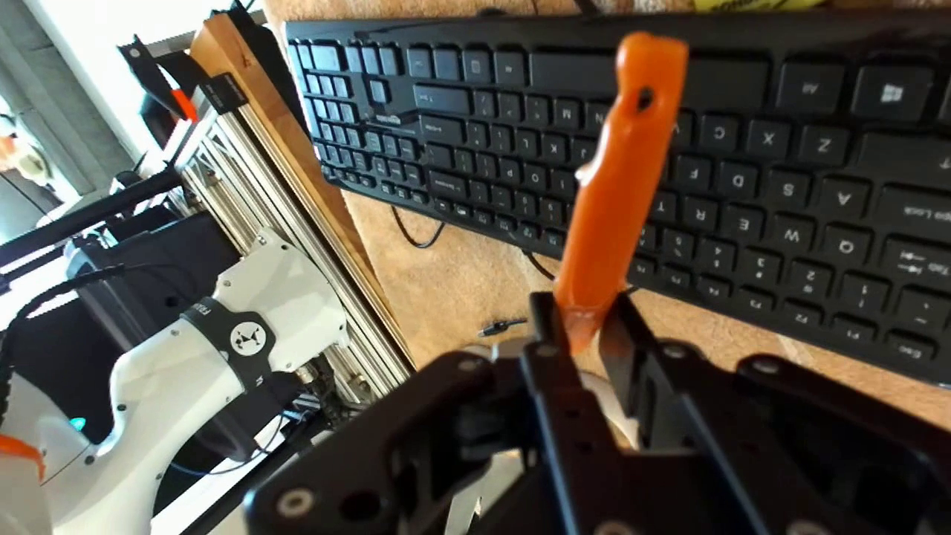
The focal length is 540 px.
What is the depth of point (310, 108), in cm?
44.1
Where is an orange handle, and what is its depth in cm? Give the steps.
Position in the image: (619, 177)
Edge pixels: (578, 182), (650, 205)
Apparent size = √((650 - 578)² + (205 - 182)²) = 76 px
True size ≈ 1.8 cm
Depth = focal length · true size / apparent size = 540 · 1.8 / 76 = 12.8 cm
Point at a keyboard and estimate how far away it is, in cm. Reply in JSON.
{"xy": [797, 232], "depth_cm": 21.5}
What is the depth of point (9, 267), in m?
0.771
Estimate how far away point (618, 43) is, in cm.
23.1
